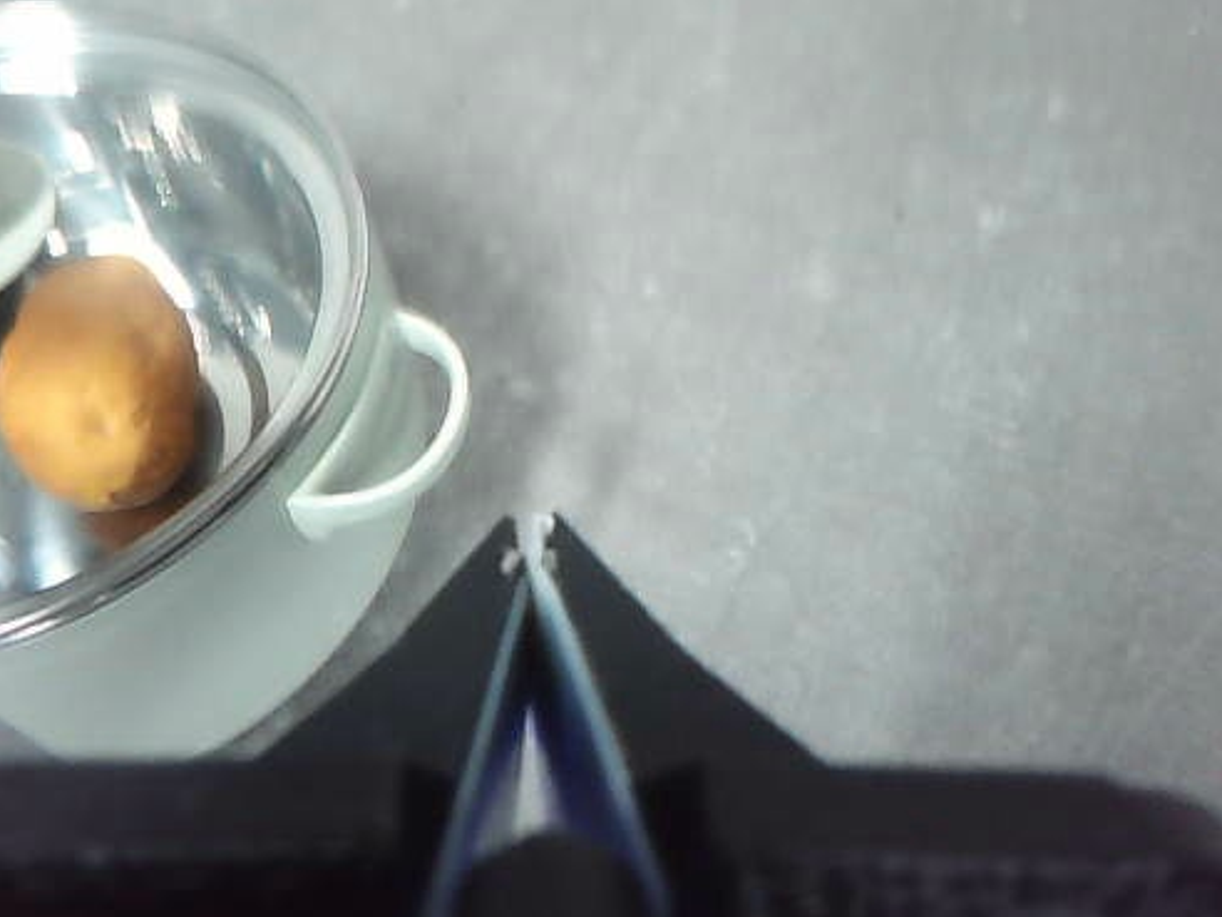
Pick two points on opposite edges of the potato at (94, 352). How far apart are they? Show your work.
True size ≈ 8.7 cm
Edges: (94, 259), (94, 510)
Apparent size = 510 − 259 = 251 px
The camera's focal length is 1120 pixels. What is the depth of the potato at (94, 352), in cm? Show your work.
Depth = focal length × true size ÷ apparent size = 1120 × 8.7 ÷ 251 = 38.8 cm
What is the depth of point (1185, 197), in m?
0.512
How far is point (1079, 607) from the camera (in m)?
0.404
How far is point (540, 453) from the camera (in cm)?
45.5
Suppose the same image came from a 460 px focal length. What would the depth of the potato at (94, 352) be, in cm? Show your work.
Depth = focal length × true size ÷ apparent size = 460 × 8.7 ÷ 251 = 15.9 cm
